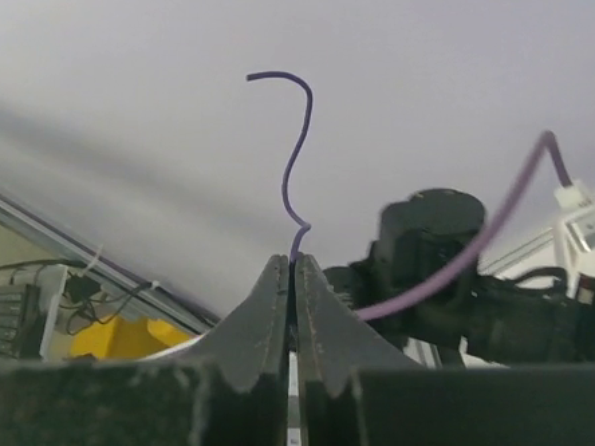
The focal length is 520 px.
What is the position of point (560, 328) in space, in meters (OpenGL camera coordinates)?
(0.175, -0.070, -0.347)

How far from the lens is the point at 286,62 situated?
572 mm

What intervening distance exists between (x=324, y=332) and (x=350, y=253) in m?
0.680

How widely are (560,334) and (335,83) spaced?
36.3cm

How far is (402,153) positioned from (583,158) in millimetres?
240

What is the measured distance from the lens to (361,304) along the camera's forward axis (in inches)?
14.79

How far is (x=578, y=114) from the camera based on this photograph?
0.631m

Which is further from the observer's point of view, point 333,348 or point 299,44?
point 299,44

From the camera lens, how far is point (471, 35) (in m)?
0.562

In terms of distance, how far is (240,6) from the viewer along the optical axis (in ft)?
1.739

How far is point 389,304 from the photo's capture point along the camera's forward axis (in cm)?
35.8

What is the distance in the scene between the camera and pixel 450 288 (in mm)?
365

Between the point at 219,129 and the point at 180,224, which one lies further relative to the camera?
the point at 180,224

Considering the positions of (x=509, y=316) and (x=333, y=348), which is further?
(x=509, y=316)

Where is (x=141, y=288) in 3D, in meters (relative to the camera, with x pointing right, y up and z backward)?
(-0.226, -0.095, -0.759)

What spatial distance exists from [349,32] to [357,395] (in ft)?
1.859

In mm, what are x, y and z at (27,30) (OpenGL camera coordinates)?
(-283, 202, -536)

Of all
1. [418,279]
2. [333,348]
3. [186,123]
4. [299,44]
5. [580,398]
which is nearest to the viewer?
[580,398]

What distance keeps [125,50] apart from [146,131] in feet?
0.333

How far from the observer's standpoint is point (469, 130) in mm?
640

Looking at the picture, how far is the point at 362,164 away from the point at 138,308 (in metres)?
0.388

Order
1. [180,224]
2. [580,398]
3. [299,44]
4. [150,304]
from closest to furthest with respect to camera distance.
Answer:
[580,398] → [299,44] → [180,224] → [150,304]

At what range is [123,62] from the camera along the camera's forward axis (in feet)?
1.848
